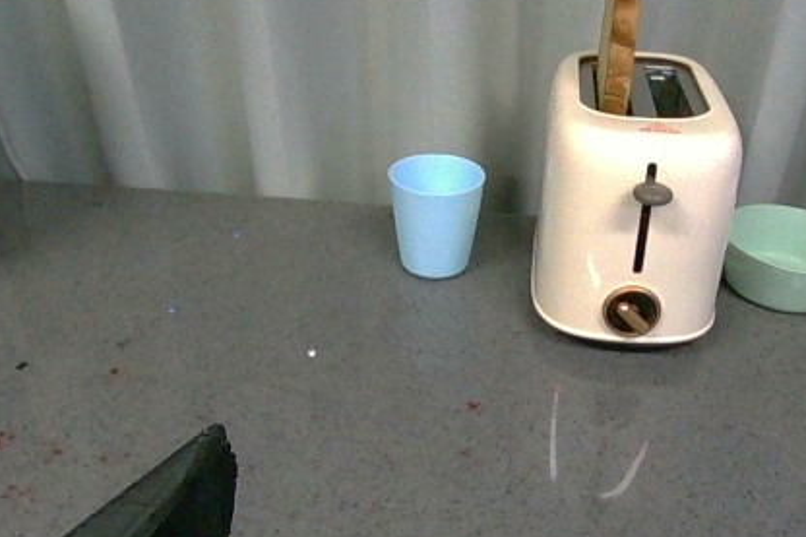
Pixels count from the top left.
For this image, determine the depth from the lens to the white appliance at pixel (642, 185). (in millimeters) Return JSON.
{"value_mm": 475}
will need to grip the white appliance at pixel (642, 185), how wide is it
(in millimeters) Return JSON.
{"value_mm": 125}
